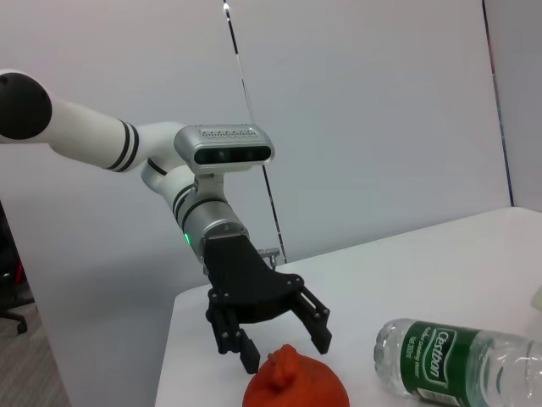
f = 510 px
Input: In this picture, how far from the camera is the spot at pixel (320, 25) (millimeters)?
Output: 789 millimetres.
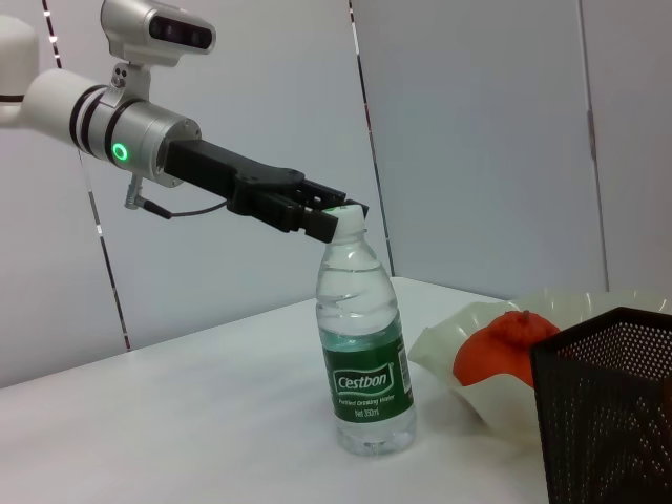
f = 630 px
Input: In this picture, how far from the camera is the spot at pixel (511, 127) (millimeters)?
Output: 686 millimetres.
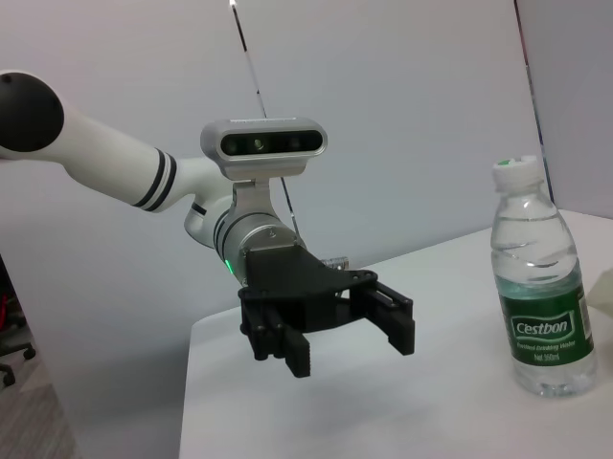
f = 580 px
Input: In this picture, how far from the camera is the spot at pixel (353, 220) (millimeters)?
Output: 878 millimetres.
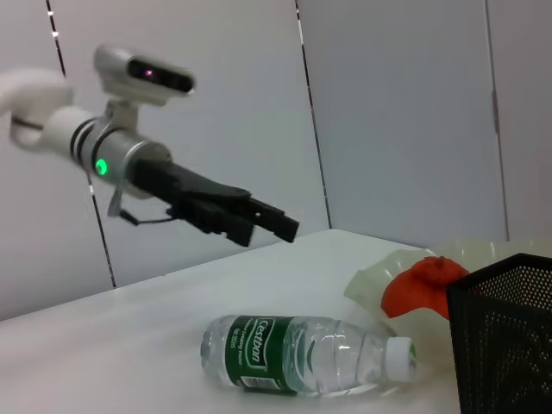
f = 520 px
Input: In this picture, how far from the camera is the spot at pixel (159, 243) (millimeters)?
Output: 866 millimetres.
